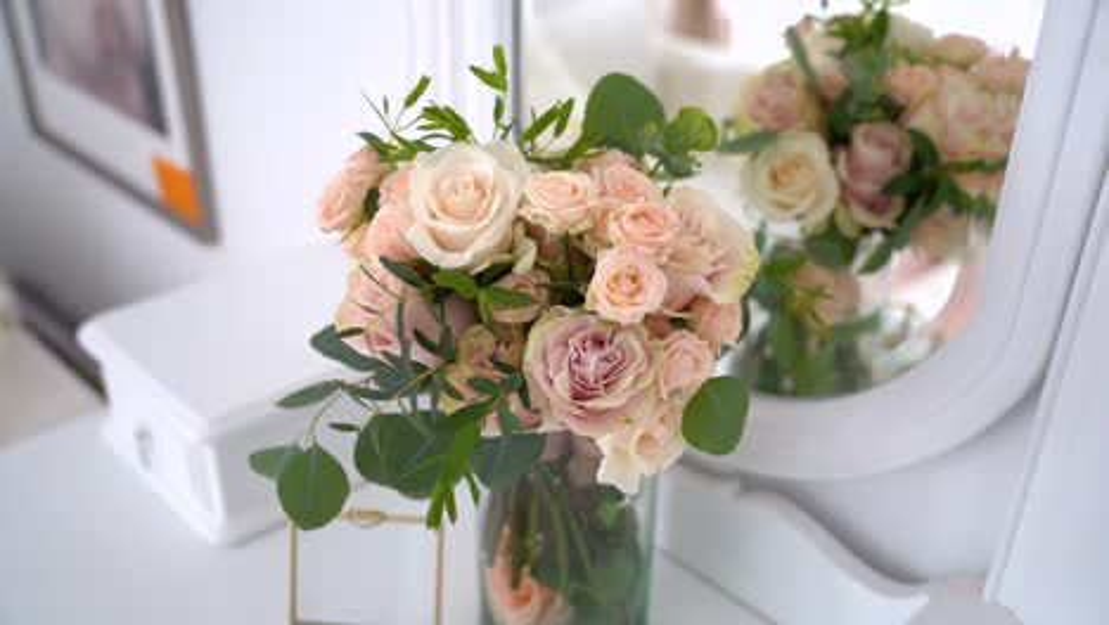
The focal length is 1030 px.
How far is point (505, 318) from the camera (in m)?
0.61
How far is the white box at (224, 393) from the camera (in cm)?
99.1
